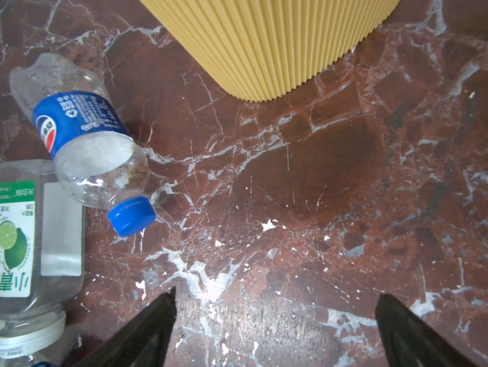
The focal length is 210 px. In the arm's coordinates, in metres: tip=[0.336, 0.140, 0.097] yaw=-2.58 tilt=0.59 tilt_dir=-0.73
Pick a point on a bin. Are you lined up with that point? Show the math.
Bin: pixel (273, 42)
Spot straight below the gripper: (289, 256)
Error right in the picture: about -0.001 m
Error up in the picture: about 0.133 m
Picture right, in the arm's axes = (cos(yaw), sin(yaw)) = (cos(-2.58), sin(-2.58)) = (-0.846, -0.533)
Picture up, in the arm's axes = (-sin(yaw), cos(yaw)) = (0.533, -0.846)
Move = error right * picture right + error up * picture up = -0.001 * (-0.846, -0.533) + 0.133 * (0.533, -0.846) = (0.072, -0.112) m
New position = tip + move = (0.336, 0.140) + (0.072, -0.112) = (0.408, 0.028) m
Distance to move = sqrt(0.072^2 + (-0.112)^2) = 0.133 m
Lined up (within 0.02 m)? 0.133 >= 0.02, so no
